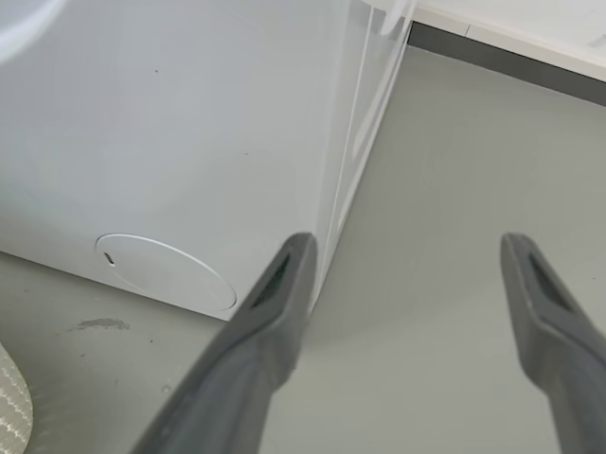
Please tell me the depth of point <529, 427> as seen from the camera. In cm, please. The camera is separated from point <529, 427> by 42.0 cm.
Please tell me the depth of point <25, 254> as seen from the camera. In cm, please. The camera is separated from point <25, 254> by 46.8 cm.
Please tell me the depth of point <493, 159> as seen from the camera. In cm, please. The camera is separated from point <493, 159> by 64.8 cm.
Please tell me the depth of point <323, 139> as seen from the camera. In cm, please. The camera is separated from point <323, 139> by 23.2 cm.
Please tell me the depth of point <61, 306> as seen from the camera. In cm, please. The camera is separated from point <61, 306> by 48.1 cm.
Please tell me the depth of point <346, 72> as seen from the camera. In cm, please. The camera is separated from point <346, 72> by 21.5 cm.
